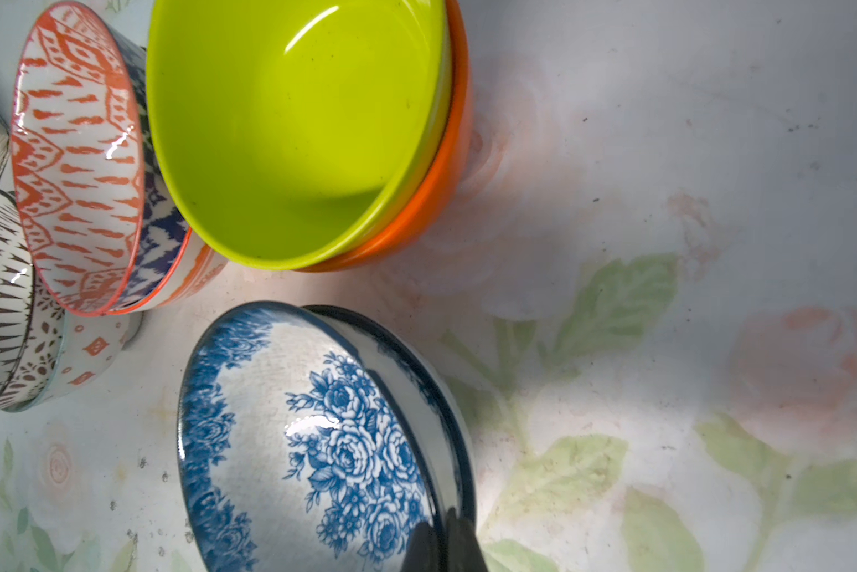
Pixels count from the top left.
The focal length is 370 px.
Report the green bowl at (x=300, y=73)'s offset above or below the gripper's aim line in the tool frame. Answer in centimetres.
up 10.3 cm

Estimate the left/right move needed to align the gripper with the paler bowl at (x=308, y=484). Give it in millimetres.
left 50 mm

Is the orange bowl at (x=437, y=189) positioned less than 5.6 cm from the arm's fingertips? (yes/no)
no

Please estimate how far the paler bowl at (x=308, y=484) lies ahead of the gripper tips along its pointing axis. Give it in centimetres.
4.2 cm

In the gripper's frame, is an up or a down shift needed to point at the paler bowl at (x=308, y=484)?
down

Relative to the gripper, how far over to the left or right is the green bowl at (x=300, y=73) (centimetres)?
left 5.2 cm

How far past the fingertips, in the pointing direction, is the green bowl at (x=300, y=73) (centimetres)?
10.4 cm

